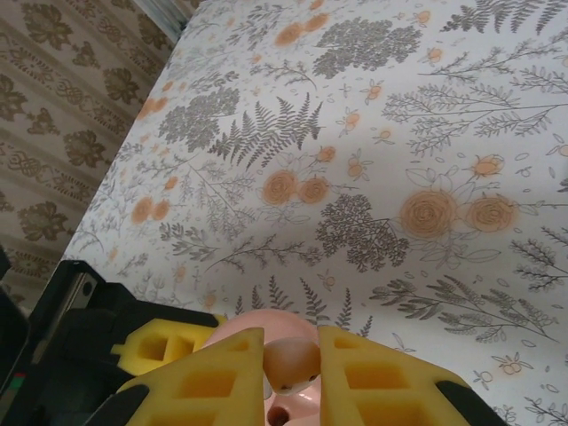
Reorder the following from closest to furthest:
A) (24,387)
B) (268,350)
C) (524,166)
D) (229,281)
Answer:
1. (268,350)
2. (24,387)
3. (524,166)
4. (229,281)

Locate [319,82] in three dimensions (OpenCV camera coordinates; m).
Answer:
(0.036, -0.146, 0.389)

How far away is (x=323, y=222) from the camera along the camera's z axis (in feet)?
1.006

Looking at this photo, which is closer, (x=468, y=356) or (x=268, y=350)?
(x=268, y=350)

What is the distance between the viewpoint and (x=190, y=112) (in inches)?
19.96

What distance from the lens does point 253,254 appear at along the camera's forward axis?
13.07 inches

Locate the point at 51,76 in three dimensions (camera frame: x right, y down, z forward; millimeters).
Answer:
(-384, -221, 557)

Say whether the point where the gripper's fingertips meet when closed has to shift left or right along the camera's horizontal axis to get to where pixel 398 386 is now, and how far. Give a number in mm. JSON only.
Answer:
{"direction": "right", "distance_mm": 21}

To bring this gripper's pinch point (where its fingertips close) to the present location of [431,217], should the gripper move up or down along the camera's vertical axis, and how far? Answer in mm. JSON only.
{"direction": "up", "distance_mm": 32}

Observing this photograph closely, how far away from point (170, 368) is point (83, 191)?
64.3cm

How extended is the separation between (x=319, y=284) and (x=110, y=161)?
0.533 m

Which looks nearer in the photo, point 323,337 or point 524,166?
point 323,337

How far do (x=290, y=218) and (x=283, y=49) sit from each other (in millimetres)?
254

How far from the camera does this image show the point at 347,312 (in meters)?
0.261

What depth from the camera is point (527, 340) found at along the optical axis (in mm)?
200

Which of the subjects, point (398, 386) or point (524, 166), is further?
point (524, 166)

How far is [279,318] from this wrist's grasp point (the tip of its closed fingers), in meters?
0.032

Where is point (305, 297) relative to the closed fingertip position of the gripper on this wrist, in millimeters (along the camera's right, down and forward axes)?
(14, 34, 191)

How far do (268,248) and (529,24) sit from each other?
294 mm

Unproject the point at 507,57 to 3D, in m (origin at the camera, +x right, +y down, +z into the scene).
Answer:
(0.183, -0.129, 0.284)

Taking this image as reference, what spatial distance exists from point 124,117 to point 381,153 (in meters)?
0.548

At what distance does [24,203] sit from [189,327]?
55.5 centimetres

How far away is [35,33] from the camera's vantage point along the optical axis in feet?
1.758

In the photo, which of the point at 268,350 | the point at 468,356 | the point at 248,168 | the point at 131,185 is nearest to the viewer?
the point at 268,350

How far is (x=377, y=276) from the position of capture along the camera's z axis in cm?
26.2

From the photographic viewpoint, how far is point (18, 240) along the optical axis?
53.9 cm

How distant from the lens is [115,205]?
0.502 m
